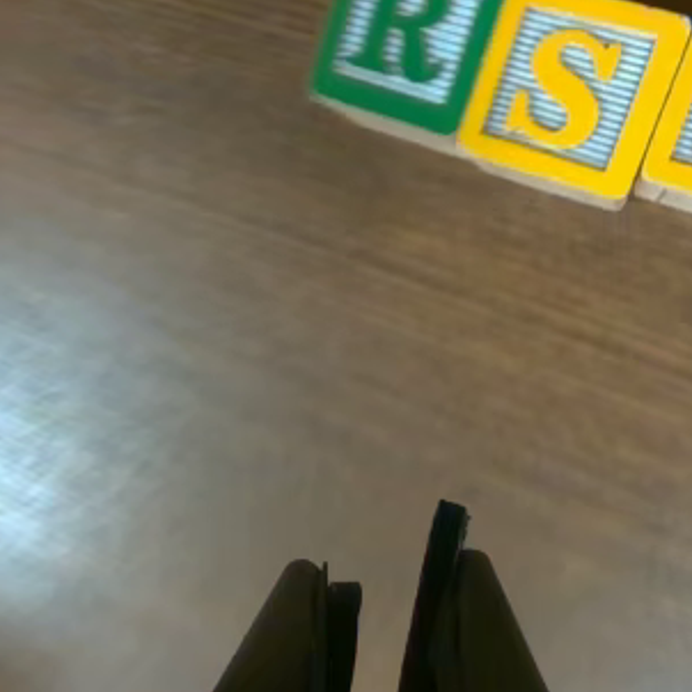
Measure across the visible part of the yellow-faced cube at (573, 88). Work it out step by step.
Physical size ≈ 3.0 cm
Edge pixels: (484, 58), (655, 117)
Size in pixels = √((655 − 484)² + (117 − 58)²) = 181 px
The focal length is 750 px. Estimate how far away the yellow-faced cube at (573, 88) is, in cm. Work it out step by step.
Depth = focal length × physical size / size in pixels = 750 × 3.0 / 181 = 12.4 cm
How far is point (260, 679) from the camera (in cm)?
6.2
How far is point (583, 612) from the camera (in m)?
0.161
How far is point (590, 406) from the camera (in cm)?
15.7
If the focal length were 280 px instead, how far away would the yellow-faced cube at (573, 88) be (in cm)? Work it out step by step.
Depth = focal length × physical size / size in pixels = 280 × 3.0 / 181 = 4.6 cm
